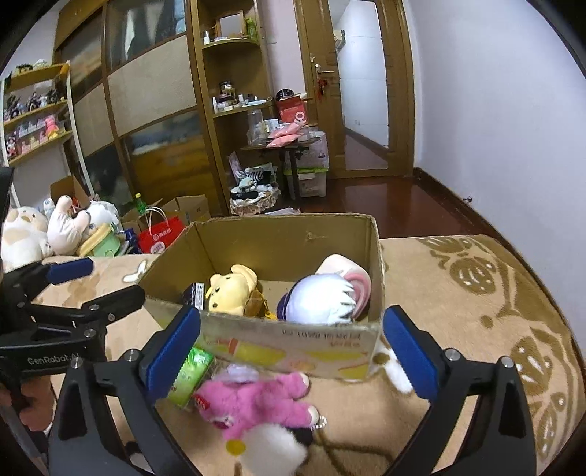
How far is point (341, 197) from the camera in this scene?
5.272 feet

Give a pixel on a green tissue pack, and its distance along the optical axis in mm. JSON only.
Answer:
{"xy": [192, 371], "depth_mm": 197}

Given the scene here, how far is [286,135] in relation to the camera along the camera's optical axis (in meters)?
0.983

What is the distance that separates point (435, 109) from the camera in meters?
1.250

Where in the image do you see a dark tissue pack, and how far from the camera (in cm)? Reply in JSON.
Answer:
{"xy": [193, 294], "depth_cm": 24.6}

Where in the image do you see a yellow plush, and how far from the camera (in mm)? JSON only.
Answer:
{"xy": [232, 289], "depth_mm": 272}

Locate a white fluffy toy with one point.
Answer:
(271, 446)

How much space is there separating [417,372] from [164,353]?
97 millimetres

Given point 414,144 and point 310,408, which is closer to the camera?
point 310,408

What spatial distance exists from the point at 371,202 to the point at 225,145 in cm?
104.9

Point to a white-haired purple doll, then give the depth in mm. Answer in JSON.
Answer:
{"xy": [322, 297], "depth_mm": 175}

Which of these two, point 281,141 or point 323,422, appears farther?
point 281,141

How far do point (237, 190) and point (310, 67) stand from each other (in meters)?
1.120

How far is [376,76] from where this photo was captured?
4.479 feet

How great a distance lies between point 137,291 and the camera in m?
0.131

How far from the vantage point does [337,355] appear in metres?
0.165

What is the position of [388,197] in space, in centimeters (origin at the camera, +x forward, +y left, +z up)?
(155.9, -72.2, 34.2)

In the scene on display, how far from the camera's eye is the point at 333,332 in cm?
14.2

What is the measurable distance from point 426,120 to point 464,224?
3.086ft

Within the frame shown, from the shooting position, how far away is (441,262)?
0.996 feet

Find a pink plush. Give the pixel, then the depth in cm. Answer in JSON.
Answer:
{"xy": [256, 401], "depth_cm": 15.6}

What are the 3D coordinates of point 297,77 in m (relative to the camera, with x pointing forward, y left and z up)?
(1.380, -0.044, 1.258)

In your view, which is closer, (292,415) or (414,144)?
(292,415)
